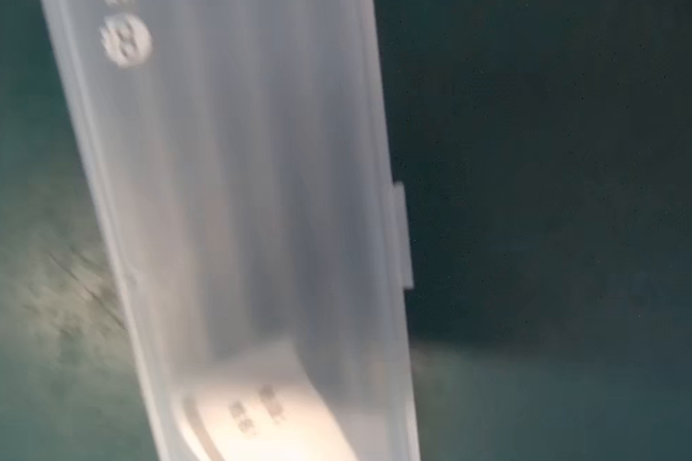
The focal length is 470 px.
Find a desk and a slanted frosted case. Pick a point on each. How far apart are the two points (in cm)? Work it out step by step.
Desk: pixel (640, 163), depth: about 13.1 cm
Slanted frosted case: pixel (261, 236), depth: about 13.3 cm
Difference in the image plane: about 10.8 cm
Depth difference = 13.3 - 13.1 = 0.2 cm
Total distance = sqrt(difference in the image plane^2 + depth difference^2) = sqrt(10.8^2 + 0.2^2) = 10.8 cm
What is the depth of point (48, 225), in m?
0.138
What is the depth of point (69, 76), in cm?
12.7
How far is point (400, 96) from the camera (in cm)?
12.8
